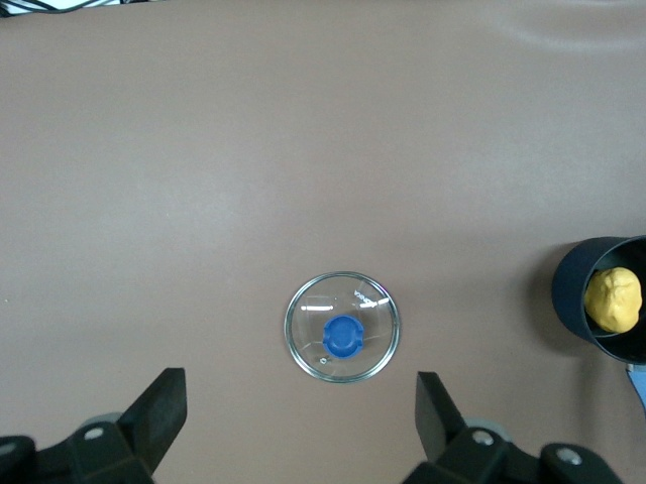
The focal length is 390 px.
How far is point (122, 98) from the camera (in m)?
0.582
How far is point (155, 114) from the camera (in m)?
0.582
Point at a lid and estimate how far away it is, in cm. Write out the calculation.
Position in the image: (341, 320)
Edge pixels: (285, 327), (399, 327)
Span in the image = 399 - 285 = 114 px
Actual span ≈ 17.3 cm
Depth = focal length × actual span / span in the image = 390 × 17.3 / 114 = 59.2 cm
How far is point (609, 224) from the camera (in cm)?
57.8
